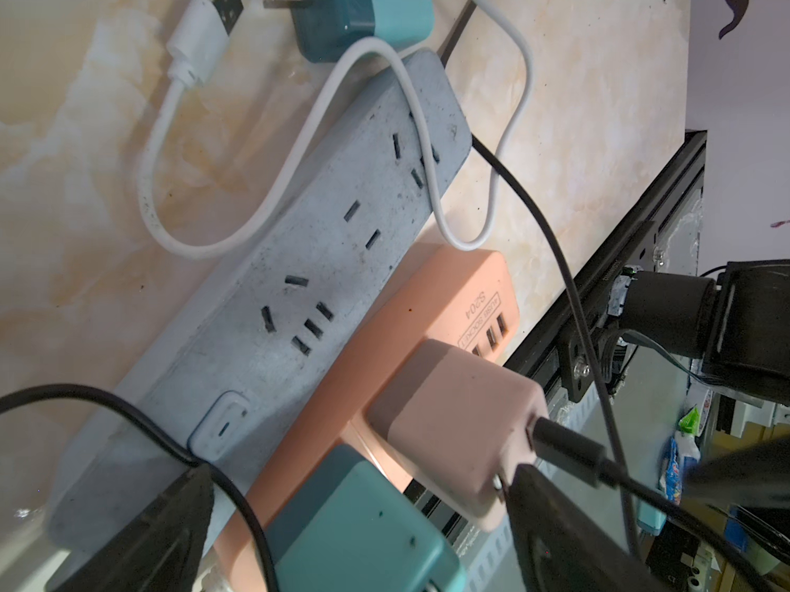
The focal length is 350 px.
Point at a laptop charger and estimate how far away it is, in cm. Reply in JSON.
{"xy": [453, 427], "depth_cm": 10.5}
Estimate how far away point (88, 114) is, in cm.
9.2
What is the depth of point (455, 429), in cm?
10.5
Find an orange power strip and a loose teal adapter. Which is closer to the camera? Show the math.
Orange power strip: pixel (441, 296), depth ≈ 15.4 cm
Loose teal adapter: pixel (359, 17), depth ≈ 10.8 cm
Comparison: 10.8 < 15.4
Closer to the camera: loose teal adapter
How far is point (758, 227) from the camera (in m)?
0.49
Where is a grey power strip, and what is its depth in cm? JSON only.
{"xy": [310, 269], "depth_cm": 10.7}
